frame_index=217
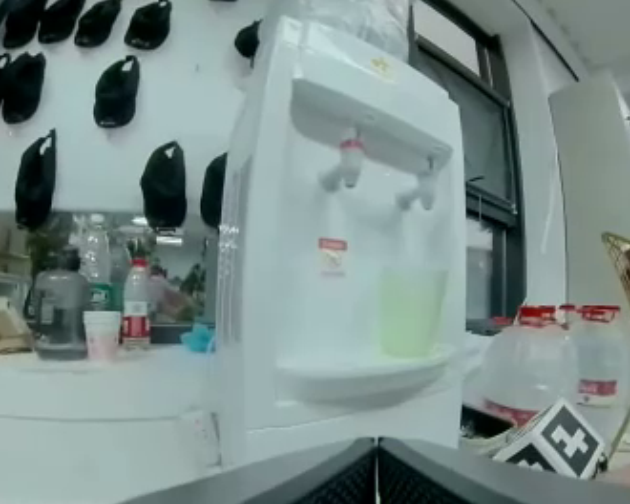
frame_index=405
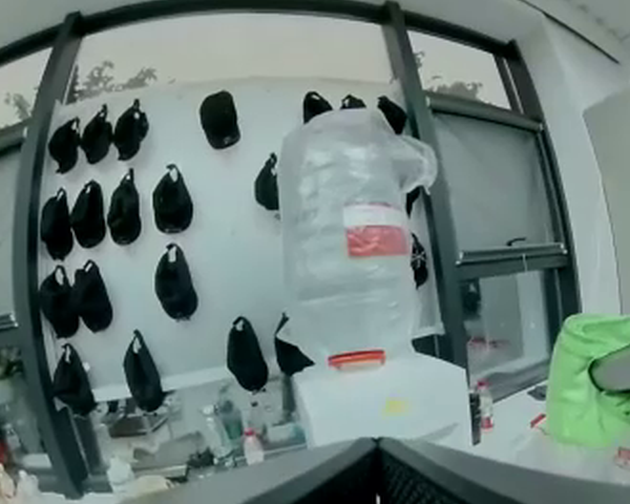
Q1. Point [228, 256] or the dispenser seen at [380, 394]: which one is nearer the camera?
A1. the dispenser seen at [380, 394]

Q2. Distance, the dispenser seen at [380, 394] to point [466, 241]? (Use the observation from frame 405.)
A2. 99.2 cm

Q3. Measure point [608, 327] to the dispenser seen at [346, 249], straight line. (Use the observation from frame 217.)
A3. 109.8 cm

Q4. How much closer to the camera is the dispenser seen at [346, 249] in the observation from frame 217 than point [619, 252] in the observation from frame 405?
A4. 63.7 cm

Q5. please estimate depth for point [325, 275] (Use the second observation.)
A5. 48.2 cm

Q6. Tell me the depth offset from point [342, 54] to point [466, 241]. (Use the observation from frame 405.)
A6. -17.5 cm

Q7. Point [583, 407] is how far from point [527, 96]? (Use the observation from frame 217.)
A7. 186.0 cm

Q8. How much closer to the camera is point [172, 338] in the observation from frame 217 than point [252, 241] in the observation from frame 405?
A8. 34.5 cm

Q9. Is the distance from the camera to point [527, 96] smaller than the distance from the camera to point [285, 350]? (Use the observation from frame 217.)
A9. no

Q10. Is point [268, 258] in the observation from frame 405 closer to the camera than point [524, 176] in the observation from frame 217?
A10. yes

